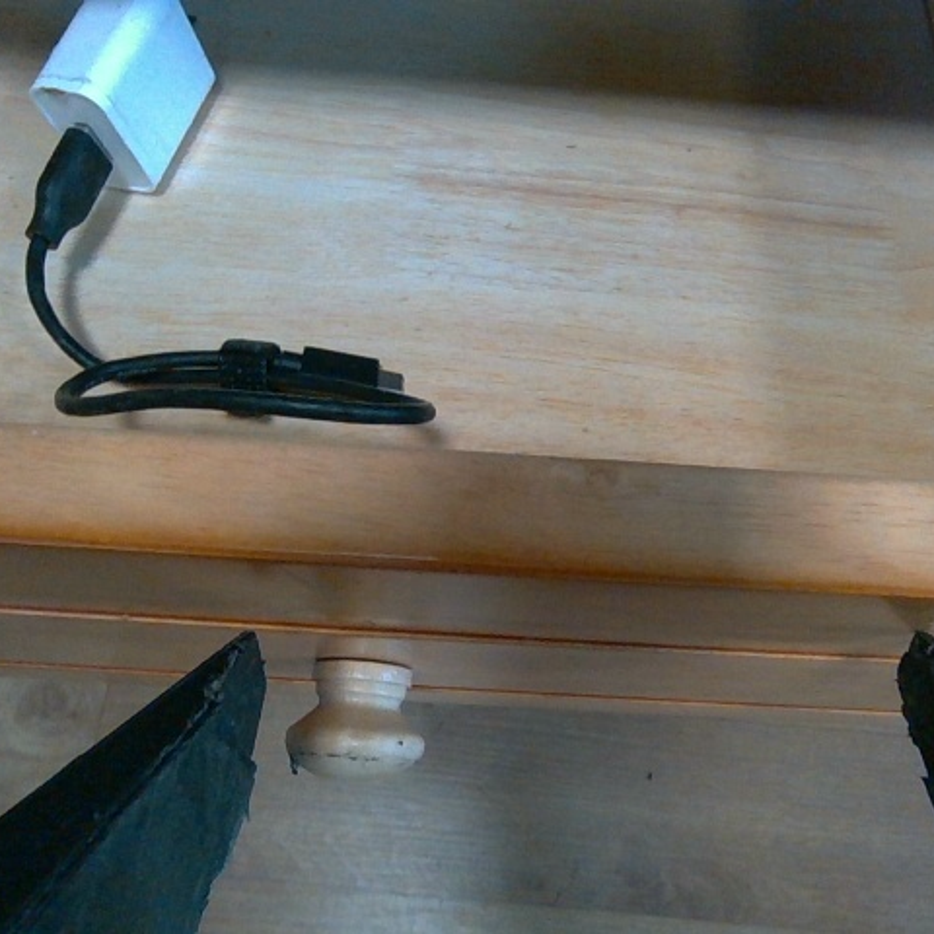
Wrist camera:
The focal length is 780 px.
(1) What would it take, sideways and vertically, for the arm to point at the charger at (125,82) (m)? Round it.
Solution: left: 0.11, up: 0.06
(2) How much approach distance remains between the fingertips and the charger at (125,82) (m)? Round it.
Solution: 0.15
